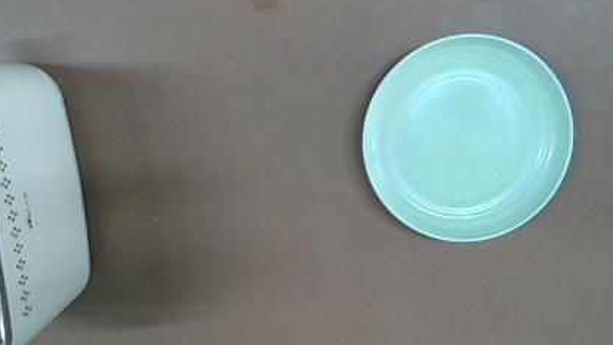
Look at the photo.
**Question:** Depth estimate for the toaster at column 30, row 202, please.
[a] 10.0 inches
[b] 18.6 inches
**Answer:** b

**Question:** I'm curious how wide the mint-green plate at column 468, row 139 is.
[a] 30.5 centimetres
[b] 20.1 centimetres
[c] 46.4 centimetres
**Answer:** b

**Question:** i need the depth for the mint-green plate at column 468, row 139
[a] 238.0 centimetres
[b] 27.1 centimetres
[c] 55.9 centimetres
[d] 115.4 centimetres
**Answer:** c

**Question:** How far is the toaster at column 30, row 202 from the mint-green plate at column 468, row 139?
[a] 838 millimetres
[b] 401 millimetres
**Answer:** b

